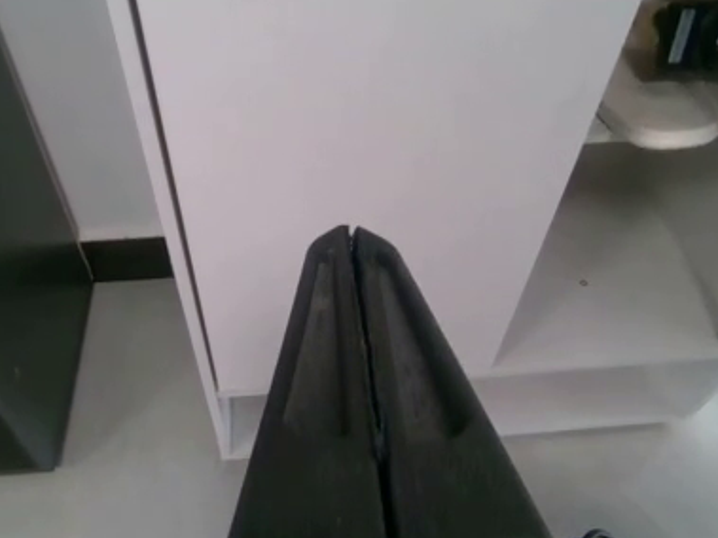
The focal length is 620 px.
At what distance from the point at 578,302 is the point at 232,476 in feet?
0.76

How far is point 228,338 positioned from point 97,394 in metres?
0.18

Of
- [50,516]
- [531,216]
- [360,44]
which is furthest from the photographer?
[50,516]

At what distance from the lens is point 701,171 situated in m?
0.37

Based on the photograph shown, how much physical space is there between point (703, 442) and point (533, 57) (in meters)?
0.33

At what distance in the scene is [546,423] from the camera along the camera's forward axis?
40.4 centimetres

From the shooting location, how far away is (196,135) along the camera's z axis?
201 millimetres

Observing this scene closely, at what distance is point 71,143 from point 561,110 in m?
0.30

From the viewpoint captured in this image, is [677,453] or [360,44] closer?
[360,44]

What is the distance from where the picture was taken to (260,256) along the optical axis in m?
0.25

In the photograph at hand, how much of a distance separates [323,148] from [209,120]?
40 mm

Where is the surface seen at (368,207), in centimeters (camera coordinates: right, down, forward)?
(0.3, -2.3, 23.6)

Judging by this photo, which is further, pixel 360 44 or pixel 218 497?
pixel 218 497

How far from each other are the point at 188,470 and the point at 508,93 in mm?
293

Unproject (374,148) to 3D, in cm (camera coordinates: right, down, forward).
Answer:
(0.5, -4.1, 21.7)

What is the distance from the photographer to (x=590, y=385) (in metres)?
0.41

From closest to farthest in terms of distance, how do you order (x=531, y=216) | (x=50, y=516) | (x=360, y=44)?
(x=360, y=44) < (x=531, y=216) < (x=50, y=516)

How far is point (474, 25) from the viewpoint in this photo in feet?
0.61

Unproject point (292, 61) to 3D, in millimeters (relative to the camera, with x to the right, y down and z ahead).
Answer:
(-20, -62, 186)

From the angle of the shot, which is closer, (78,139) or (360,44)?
(360,44)

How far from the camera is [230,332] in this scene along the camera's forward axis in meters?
0.28

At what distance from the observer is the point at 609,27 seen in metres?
0.19

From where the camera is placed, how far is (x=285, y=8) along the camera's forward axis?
174 millimetres
